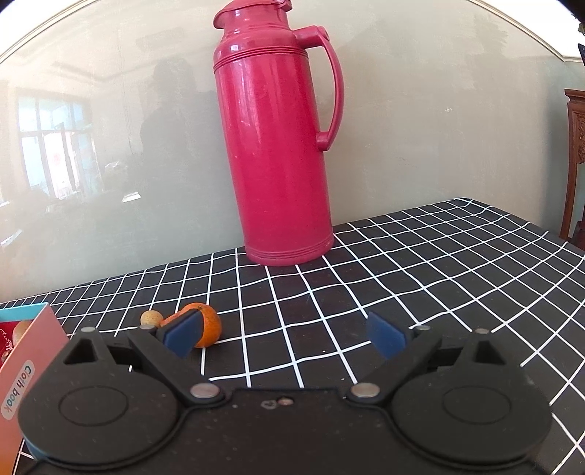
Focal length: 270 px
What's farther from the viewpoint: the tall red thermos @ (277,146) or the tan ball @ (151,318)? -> The tall red thermos, it's more distant.
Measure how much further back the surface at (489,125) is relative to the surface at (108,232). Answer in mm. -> Around 65 mm, I think.
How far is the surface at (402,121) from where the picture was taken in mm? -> Estimated at 449 mm.
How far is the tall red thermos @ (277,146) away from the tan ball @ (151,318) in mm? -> Approximately 245 mm.
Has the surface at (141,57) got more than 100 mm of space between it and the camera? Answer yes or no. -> Yes
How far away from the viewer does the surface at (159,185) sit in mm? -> The surface at (159,185) sits about 414 mm away.
